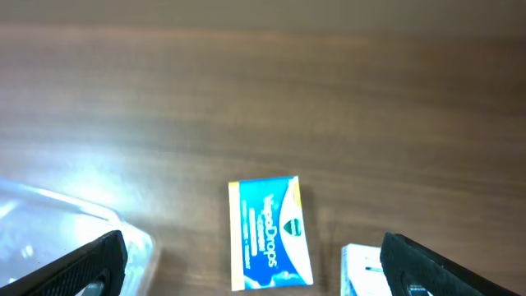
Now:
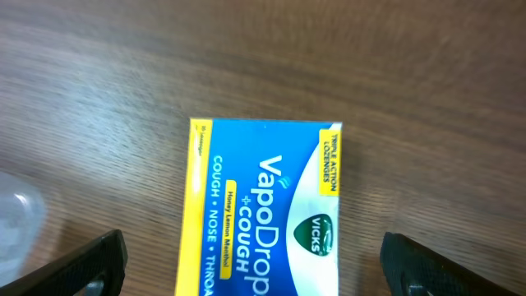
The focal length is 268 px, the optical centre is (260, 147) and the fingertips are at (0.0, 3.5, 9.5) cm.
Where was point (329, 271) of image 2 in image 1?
[302, 242]
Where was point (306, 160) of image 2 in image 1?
[284, 194]
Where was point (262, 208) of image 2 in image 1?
[267, 219]
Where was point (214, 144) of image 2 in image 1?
[241, 193]
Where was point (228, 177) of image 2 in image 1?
[249, 208]
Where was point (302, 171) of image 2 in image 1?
[283, 199]
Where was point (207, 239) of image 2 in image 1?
[243, 238]
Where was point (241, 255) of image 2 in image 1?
[260, 243]
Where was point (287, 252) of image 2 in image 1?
[281, 237]
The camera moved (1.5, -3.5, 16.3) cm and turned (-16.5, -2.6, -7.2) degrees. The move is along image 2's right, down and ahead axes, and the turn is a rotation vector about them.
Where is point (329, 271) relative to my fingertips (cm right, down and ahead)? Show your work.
In image 1: (302, 242)
Lens distortion: small
Corrected for the turn = (302, 242) rotated by (16.5, 2.6, 7.2) degrees = (305, 167)
Disparity in y = 167 - 271 = -104 px
Pixels from centre = 167 - 147 = 20 px
Depth = (focal length * move down - pixels from centre * move ahead) / disparity = (268 * (-3.5) - 20 * 16.3) / (-104) = (-938 - 326) / (-104) = -1264 / (-104) = 12.2 cm
Right of the camera = (x - centre x) * depth / focal length = (329 - 260) * 12.2 / 268 = 3.1 cm
Down from the camera = (y - centre y) * depth / focal length = (271 - 147) * 12.2 / 268 = 5.6 cm
From the fingertips = (right, down, depth) - fingertips = (3.1, 5.6, 12.2) - (0.0, 3.5, 9.5) = (3.1, 2.1, 2.7) cm
Between the fingers? no
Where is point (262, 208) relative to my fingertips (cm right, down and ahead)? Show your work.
In image 1: (267, 219)
Lens distortion: small
Corrected for the turn = (267, 219) rotated by (16.5, 2.6, 7.2) degrees = (275, 141)
Disparity in y = 141 - 208 = -67 px
Pixels from centre = 141 - 147 = -6 px
Depth = (focal length * move down - pixels from centre * move ahead) / disparity = (268 * (-3.5) - (-6) * 16.3) / (-67) = (-938 - (-97.8)) / (-67) = -840.2 / (-67) = 12.5 cm
Right of the camera = (x - centre x) * depth / focal length = (262 - 260) * 12.5 / 268 = 0.1 cm
Down from the camera = (y - centre y) * depth / focal length = (208 - 147) * 12.5 / 268 = 2.8 cm
From the fingertips = (right, down, depth) - fingertips = (0.1, 2.8, 12.5) - (0.0, 3.5, 9.5) = (0.1, -0.7, 3.0) cm
Between the fingers? no
